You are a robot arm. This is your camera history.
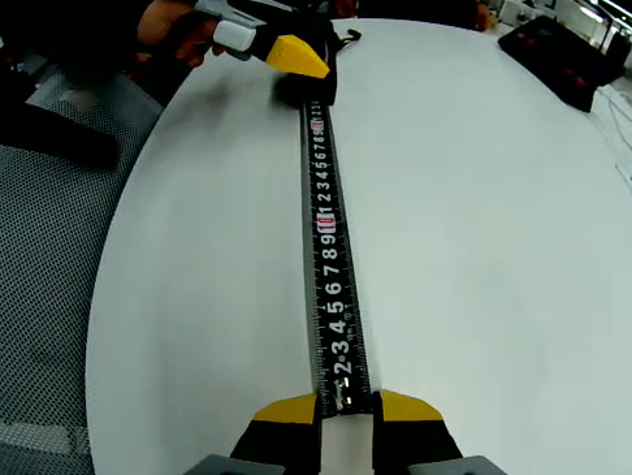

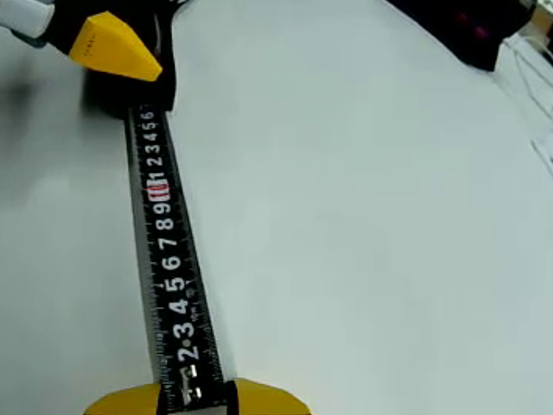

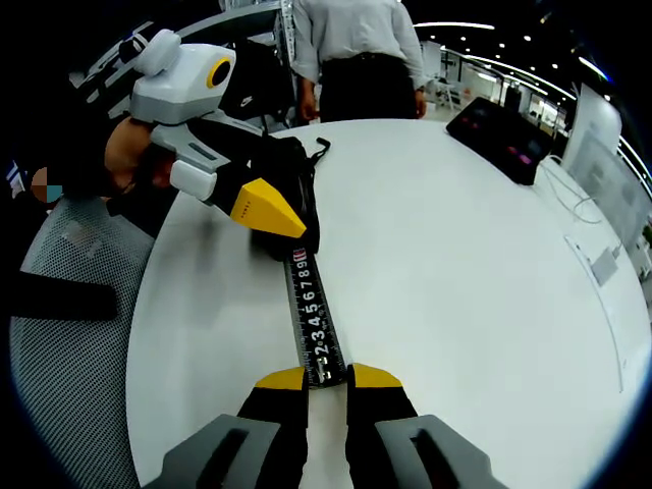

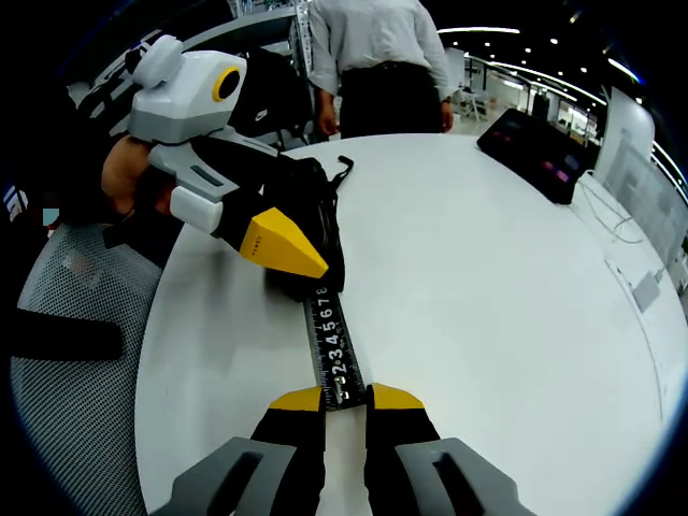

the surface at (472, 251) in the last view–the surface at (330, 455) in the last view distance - 0.21 m.
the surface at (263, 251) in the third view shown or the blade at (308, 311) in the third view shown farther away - The surface at (263, 251) in the third view shown.
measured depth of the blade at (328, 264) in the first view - 0.15 m.
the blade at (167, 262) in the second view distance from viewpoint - 0.12 m.
